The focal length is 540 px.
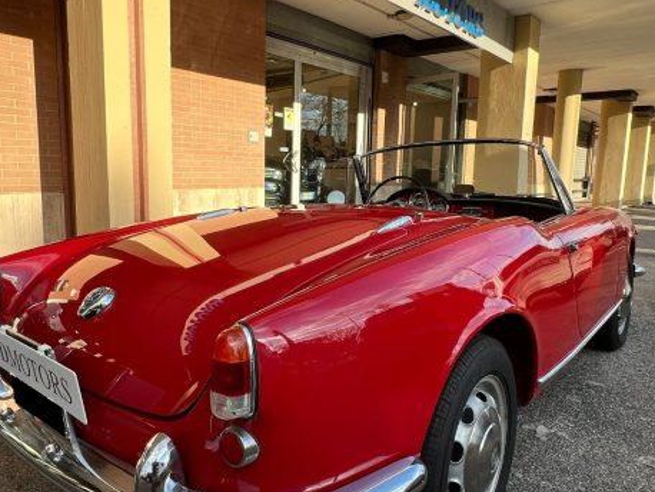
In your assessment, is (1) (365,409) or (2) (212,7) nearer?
(1) (365,409)

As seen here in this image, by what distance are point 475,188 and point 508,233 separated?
1417 millimetres

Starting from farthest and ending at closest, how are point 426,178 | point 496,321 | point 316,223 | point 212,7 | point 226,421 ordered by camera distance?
point 212,7
point 426,178
point 316,223
point 496,321
point 226,421

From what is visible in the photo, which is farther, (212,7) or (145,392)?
(212,7)

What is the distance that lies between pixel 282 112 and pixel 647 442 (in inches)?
274

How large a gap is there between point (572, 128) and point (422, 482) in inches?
496

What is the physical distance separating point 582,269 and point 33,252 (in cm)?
237

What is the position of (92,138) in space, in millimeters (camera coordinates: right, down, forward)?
(-1920, -881, 4280)

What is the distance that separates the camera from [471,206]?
3.19m

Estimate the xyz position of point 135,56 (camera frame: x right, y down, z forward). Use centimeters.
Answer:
(-157, -154, 429)

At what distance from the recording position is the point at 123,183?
4300mm

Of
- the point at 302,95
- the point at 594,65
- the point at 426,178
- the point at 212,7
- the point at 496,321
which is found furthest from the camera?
the point at 594,65

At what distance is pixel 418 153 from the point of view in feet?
11.9

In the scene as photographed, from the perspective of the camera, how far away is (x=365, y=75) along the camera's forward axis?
980 centimetres

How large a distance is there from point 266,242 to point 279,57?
6825 mm

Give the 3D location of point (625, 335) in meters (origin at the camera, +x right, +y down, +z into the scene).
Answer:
(2.06, 0.62, 3.84)

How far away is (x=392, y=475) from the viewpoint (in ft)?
4.36

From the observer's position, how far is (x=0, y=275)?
1.91 metres

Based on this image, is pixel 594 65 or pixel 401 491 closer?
pixel 401 491

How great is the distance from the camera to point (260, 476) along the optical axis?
3.93 feet

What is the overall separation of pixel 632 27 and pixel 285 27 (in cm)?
565

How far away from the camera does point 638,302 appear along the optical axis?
17.0ft

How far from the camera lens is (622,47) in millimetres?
10292
